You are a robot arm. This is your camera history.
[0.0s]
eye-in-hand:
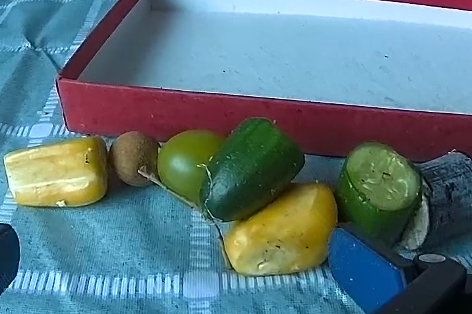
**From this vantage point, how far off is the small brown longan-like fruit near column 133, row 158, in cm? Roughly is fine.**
22 cm.

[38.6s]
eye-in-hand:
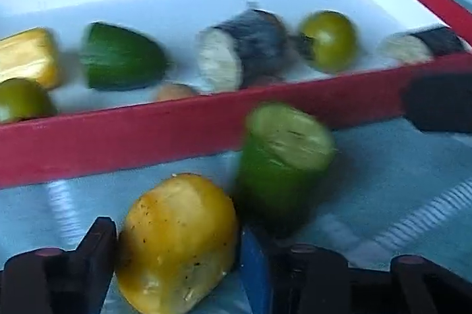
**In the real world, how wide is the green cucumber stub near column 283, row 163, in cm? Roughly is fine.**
3 cm.

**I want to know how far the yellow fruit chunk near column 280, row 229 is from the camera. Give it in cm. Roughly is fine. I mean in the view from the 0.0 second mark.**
17 cm.

